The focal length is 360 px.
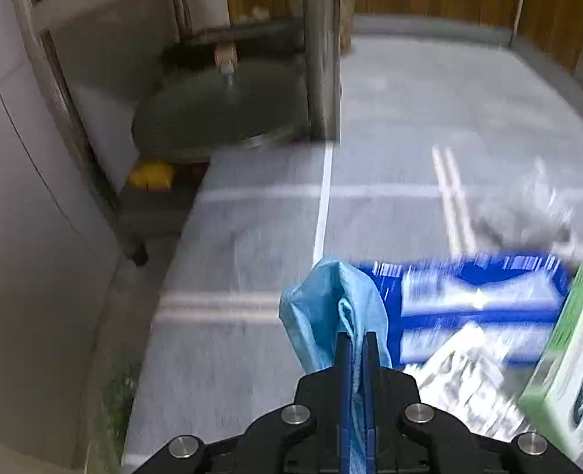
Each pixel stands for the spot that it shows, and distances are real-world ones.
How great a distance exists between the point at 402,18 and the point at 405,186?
1278 millimetres

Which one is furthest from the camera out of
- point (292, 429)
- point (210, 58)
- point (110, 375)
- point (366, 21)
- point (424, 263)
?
point (366, 21)

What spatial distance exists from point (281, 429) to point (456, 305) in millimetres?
179

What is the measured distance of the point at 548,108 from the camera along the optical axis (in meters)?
0.873

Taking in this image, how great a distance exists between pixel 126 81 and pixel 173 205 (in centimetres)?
34.0

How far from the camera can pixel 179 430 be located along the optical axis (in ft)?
0.668

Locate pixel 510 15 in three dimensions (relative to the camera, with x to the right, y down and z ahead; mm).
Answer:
(885, -990, 1110)

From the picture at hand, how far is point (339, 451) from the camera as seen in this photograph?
61 millimetres

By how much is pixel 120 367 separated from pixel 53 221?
0.798 feet

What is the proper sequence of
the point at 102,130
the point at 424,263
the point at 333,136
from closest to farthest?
the point at 424,263, the point at 333,136, the point at 102,130

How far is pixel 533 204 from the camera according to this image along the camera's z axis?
243mm

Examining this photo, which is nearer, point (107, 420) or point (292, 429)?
point (292, 429)

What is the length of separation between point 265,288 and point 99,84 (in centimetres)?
53.2

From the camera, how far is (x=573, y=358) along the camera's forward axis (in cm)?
14.8

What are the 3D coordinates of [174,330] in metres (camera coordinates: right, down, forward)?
(-0.091, 0.068, 0.255)

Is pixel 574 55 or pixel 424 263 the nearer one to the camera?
pixel 424 263

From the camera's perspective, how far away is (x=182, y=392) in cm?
22.1

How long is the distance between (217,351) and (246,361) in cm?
2.3

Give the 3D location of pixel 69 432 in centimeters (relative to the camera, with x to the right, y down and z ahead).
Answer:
(-36.6, 28.9, 41.8)

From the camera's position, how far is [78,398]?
45.7 centimetres

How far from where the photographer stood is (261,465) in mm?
57

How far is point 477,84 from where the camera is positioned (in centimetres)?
97.9

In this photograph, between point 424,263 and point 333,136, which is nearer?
point 424,263
